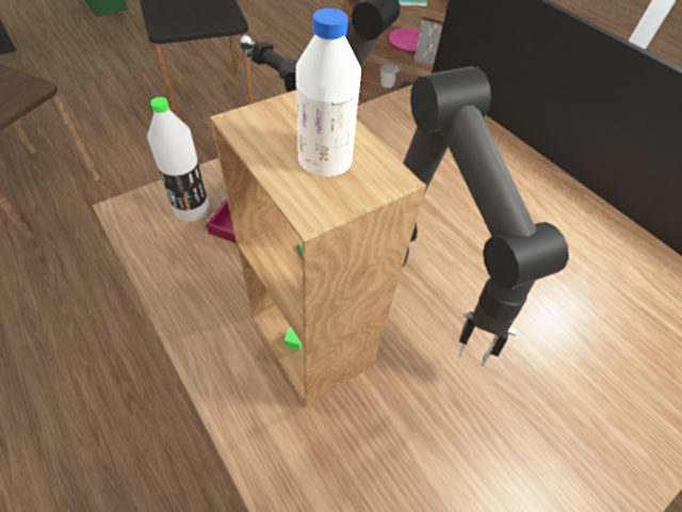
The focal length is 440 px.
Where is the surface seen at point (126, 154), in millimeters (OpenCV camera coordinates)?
(-1029, -488, 2113)

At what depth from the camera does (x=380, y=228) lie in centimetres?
51.0

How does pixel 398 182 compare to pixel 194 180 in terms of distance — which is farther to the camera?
pixel 194 180

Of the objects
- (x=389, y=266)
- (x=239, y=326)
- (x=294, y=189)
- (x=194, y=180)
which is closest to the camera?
(x=294, y=189)

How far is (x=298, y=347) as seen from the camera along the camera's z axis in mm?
894

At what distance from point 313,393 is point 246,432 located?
144 mm

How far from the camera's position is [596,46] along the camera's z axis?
3.543 ft

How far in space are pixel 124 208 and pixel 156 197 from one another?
81 mm

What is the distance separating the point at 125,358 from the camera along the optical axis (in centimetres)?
150.6

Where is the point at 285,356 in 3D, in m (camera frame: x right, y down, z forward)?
(-0.114, 0.205, 0.898)

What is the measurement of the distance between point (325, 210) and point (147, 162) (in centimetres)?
189.3

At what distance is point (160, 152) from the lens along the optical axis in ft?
3.047

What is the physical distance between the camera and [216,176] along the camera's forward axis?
47.43 inches

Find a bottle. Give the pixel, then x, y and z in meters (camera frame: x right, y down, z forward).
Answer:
(327,97), at (-0.013, -0.150, 0.418)

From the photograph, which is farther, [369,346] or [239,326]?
[239,326]

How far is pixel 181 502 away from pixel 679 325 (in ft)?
4.484

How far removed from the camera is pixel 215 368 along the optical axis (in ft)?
2.888

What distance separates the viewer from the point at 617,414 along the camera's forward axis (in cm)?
87.3
